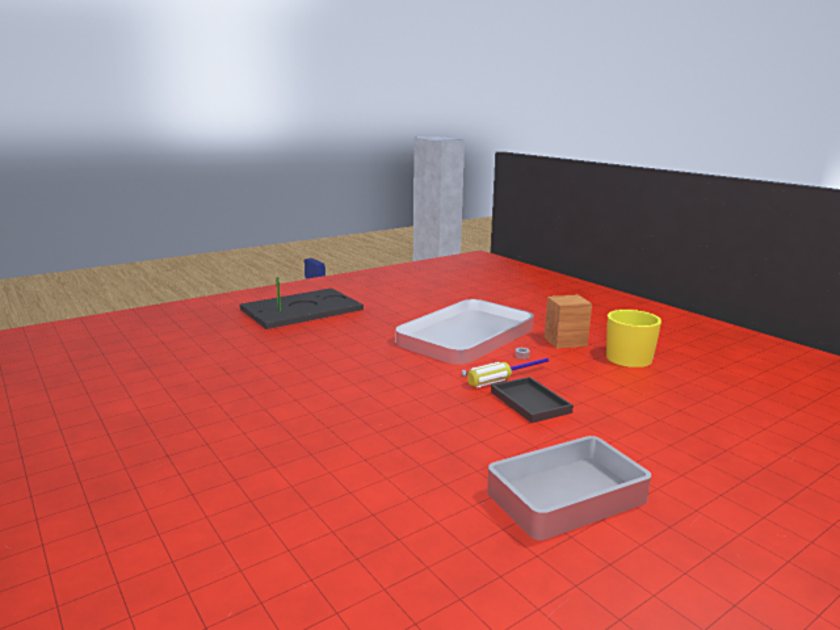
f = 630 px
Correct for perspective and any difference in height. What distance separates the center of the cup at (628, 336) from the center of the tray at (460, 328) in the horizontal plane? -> 25 cm
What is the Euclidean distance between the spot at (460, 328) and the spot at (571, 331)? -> 18 cm
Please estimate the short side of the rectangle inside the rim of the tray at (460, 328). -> 13 cm
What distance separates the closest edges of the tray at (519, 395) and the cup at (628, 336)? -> 15 cm
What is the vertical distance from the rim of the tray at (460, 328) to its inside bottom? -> 2 cm
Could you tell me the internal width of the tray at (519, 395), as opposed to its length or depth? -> 5 cm
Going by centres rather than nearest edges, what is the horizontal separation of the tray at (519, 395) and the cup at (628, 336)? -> 22 cm
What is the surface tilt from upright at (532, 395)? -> 89°
